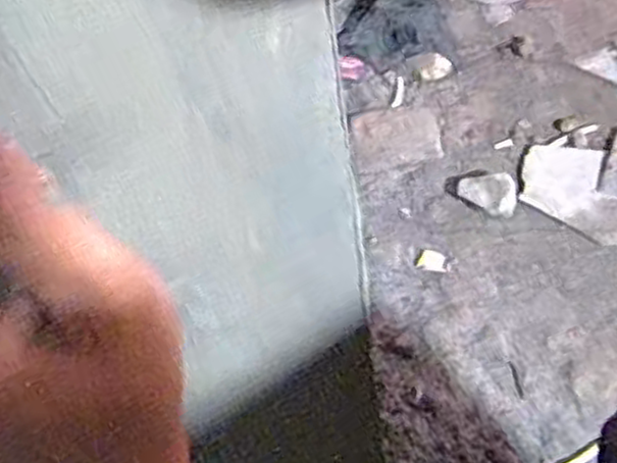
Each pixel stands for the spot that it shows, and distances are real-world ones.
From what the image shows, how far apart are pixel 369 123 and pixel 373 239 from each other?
0.20 metres

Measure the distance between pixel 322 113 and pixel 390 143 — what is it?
2.872ft

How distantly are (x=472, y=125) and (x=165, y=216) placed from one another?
921 millimetres

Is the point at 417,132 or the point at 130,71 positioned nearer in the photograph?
the point at 130,71

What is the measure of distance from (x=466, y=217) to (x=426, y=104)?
223mm

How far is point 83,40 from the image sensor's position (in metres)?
0.25

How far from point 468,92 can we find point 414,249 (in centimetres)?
30.6

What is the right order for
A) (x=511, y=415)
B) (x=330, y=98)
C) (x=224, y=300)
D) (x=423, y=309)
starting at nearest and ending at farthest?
(x=330, y=98)
(x=224, y=300)
(x=511, y=415)
(x=423, y=309)

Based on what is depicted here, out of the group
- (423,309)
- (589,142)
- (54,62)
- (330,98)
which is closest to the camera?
(54,62)

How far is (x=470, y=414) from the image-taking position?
2.870ft

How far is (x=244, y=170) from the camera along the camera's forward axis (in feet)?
1.02

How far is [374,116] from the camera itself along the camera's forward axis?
3.853 ft

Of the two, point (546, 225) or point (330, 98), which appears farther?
point (546, 225)

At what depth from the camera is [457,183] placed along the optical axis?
3.613 feet

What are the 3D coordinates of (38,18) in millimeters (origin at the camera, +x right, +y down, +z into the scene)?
(-84, -66, 247)

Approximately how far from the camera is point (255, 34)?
0.862 feet

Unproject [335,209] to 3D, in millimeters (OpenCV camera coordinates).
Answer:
(11, -9, 334)

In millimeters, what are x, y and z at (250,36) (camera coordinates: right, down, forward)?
(-19, -65, 263)

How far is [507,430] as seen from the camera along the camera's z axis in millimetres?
858

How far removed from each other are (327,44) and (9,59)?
10.4 centimetres

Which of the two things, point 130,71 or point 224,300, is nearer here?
point 130,71

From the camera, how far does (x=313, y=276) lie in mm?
369

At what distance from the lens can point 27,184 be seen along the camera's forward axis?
0.19 metres
